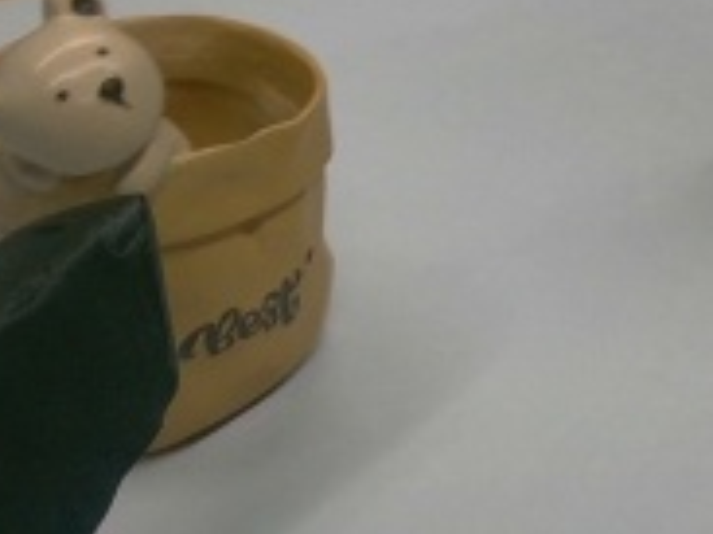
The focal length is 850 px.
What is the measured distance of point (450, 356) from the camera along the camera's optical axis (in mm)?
241

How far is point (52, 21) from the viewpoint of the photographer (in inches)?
6.21

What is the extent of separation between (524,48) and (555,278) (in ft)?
0.608

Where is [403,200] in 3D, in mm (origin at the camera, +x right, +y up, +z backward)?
(18, 24, -303)

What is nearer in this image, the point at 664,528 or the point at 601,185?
the point at 664,528

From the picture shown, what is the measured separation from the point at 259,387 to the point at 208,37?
8.9 cm

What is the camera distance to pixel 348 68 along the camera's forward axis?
0.383 meters

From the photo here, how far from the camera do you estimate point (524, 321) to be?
0.253m

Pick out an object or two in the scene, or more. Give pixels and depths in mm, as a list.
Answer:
- cup (220, 235): 185 mm

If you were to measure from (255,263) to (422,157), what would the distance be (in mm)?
146

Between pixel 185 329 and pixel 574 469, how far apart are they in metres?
0.100

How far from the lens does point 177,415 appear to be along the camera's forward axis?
0.205m

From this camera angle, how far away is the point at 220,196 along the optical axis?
180mm

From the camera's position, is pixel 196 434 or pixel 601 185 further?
pixel 601 185

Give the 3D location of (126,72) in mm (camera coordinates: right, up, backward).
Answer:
(-38, 33, -154)

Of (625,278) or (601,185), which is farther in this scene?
(601,185)

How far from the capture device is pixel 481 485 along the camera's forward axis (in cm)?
20.6

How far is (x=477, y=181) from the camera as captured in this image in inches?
12.40
